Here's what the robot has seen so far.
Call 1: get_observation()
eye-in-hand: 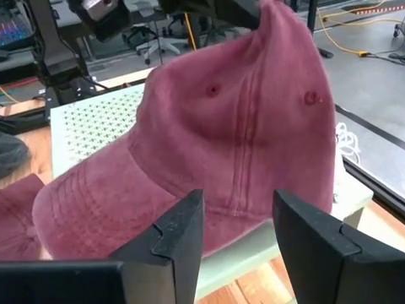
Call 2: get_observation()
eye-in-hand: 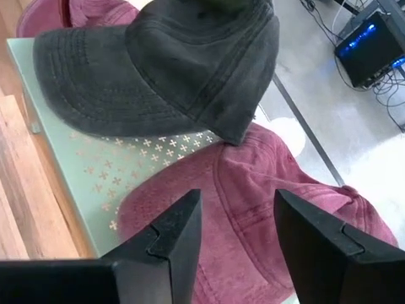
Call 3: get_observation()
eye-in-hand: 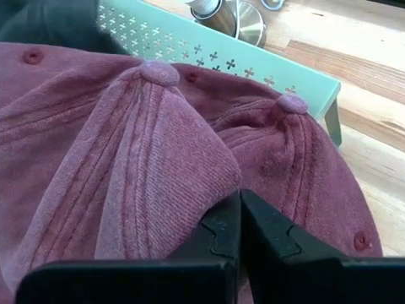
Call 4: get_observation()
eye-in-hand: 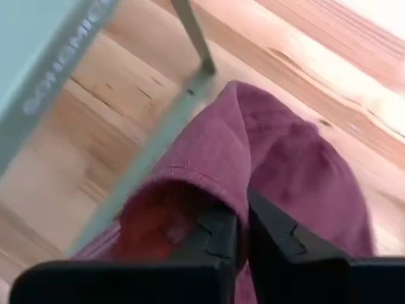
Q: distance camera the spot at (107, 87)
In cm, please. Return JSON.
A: {"result_cm": 22.5}
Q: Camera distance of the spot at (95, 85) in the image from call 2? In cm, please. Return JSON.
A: {"result_cm": 23.7}
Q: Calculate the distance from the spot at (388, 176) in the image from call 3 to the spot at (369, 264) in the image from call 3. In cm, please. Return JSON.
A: {"result_cm": 28.0}
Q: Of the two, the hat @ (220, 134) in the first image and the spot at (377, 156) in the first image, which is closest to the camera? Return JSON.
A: {"result": "hat @ (220, 134) in the first image"}
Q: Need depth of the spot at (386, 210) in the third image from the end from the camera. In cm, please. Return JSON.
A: {"result_cm": 190.8}
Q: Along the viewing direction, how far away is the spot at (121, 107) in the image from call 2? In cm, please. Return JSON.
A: {"result_cm": 23.8}
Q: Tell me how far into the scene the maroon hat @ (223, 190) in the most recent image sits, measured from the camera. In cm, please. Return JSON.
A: {"result_cm": 8.6}
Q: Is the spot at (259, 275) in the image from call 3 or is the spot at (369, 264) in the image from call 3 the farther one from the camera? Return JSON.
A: {"result": "spot at (259, 275) in the image from call 3"}
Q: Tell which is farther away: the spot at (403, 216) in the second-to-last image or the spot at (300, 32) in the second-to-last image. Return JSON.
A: {"result": "spot at (300, 32) in the second-to-last image"}
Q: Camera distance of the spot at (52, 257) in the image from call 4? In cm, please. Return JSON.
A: {"result_cm": 23.1}
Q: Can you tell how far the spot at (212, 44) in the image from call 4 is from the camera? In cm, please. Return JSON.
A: {"result_cm": 21.4}
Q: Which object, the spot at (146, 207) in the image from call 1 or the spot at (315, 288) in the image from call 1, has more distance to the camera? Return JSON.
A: {"result": "spot at (146, 207) in the image from call 1"}
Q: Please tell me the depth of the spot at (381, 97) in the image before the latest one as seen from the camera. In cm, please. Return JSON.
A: {"result_cm": 27.5}
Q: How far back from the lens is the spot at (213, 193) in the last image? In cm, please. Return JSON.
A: {"result_cm": 8.6}
